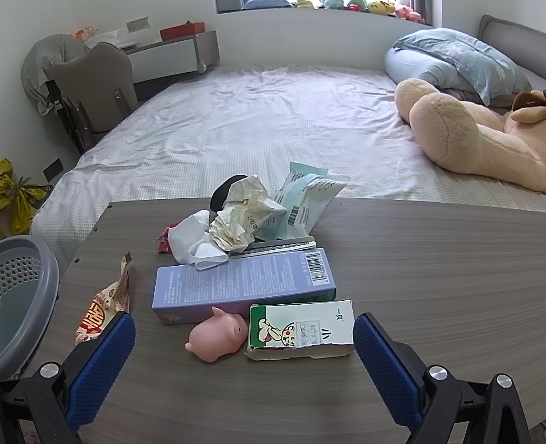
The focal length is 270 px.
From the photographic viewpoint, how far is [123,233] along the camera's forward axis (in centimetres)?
31.2

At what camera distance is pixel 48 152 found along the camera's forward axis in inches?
48.64

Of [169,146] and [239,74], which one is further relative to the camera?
[239,74]

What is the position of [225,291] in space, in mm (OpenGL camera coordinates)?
(-37, -56, -210)

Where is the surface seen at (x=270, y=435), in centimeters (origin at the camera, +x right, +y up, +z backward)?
(0.3, -15.1, -15.0)

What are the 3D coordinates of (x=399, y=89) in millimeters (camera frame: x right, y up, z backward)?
(427, 438, -758)

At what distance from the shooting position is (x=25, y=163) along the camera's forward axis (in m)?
1.054

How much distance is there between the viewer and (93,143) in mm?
1223

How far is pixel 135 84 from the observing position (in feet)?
4.105

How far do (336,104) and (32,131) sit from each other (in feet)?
5.380

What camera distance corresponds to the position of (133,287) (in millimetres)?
251

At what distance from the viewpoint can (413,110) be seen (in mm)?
580

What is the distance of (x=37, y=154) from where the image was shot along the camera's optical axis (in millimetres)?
1139

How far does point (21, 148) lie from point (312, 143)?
1.563 meters

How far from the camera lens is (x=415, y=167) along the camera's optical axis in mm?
583

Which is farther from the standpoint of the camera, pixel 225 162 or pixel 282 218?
pixel 225 162

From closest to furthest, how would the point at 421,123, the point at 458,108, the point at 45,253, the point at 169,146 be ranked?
the point at 45,253 < the point at 458,108 < the point at 421,123 < the point at 169,146

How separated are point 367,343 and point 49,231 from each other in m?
0.675

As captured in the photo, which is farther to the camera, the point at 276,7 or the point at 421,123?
the point at 276,7

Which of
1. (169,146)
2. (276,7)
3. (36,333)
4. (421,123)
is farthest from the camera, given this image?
(276,7)

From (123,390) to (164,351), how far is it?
5.3 centimetres

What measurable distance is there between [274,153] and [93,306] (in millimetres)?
511

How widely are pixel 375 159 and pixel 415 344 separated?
0.494 metres
